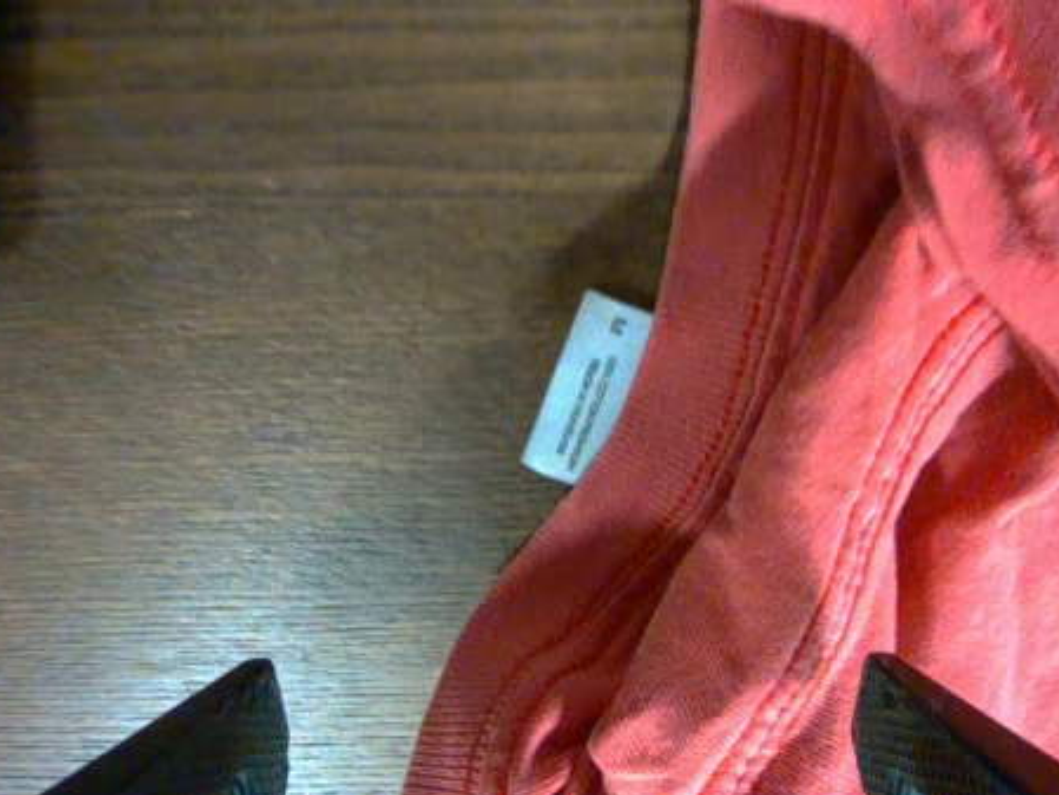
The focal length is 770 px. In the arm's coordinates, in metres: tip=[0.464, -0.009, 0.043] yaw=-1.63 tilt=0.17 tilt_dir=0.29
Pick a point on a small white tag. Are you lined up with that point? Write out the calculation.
Small white tag: pixel (581, 404)
Going straight down, the gripper lands at: (584, 570)
Gap right in the picture ≈ -0.001 m
Gap up in the picture ≈ 0.025 m
Picture right, in the arm's axes = (cos(yaw), sin(yaw)) = (cos(-1.63), sin(-1.63)) = (-0.059, -0.998)
Picture up, in the arm's axes = (-sin(yaw), cos(yaw)) = (0.998, -0.059)
Move = gap right · picture right + gap up · picture up = -0.001 · (-0.059, -0.998) + 0.025 · (0.998, -0.059) = (0.025, 0.000) m
Goal = tip + move = (0.464, -0.009) + (0.025, 0.000) = (0.489, -0.009) m
Distance to move = √(0.025² + 0.000²) = 0.025 m
Lined up (within 0.02 m)? 0.025 ≥ 0.02, so no
